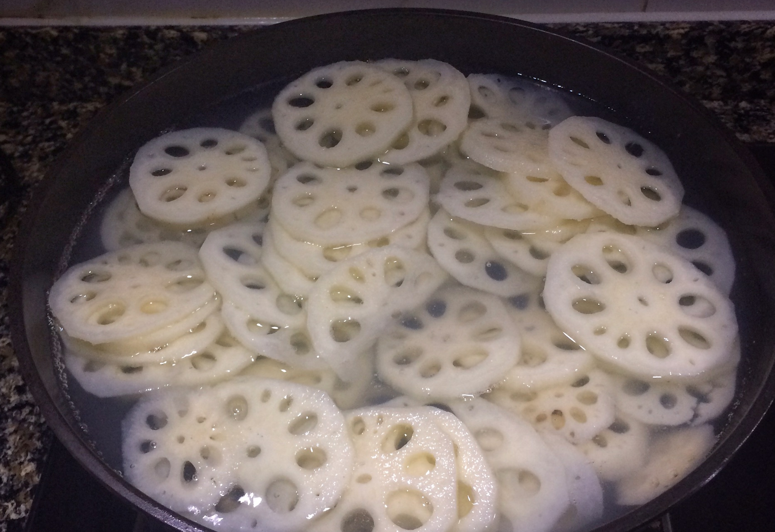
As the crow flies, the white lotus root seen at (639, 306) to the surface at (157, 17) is 0.223 metres.
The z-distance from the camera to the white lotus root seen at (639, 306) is 0.329 metres.
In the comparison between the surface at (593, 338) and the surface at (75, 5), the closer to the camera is the surface at (593, 338).
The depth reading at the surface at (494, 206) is 0.351 metres.
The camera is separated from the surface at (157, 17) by 0.400 metres.
